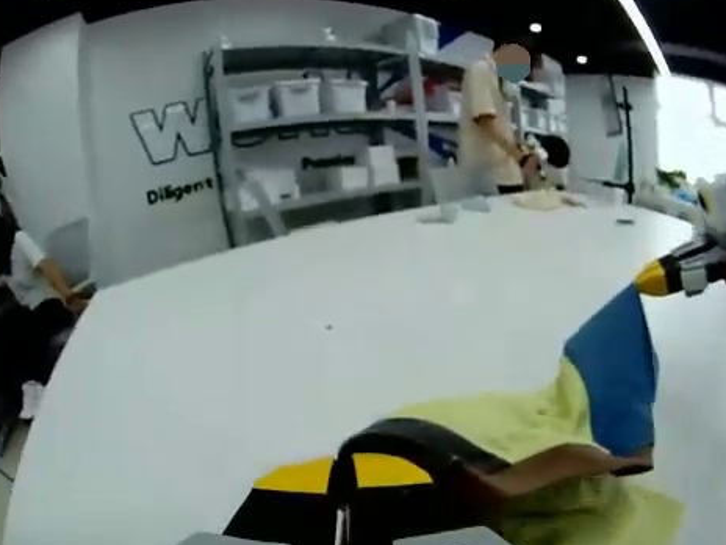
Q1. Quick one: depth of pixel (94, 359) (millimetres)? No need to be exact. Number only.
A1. 406

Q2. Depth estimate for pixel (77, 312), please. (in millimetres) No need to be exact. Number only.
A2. 1204

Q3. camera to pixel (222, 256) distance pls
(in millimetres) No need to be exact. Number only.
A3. 886

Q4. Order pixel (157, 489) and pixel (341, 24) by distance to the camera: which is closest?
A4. pixel (157, 489)

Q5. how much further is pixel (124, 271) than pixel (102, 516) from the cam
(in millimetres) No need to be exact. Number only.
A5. 1868

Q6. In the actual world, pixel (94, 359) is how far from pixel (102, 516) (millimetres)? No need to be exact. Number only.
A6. 334

